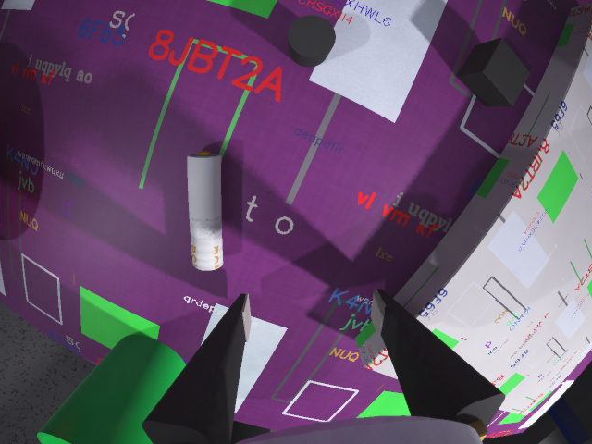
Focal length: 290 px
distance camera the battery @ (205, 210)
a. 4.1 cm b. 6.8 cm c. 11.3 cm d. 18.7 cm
c

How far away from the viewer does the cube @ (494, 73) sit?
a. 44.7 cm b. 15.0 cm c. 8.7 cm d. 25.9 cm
c

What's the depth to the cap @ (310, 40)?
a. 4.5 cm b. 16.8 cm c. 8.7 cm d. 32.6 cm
c

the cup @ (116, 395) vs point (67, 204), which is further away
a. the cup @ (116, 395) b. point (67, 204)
b

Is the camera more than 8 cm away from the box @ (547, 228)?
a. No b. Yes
b

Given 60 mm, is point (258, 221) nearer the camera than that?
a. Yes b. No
b

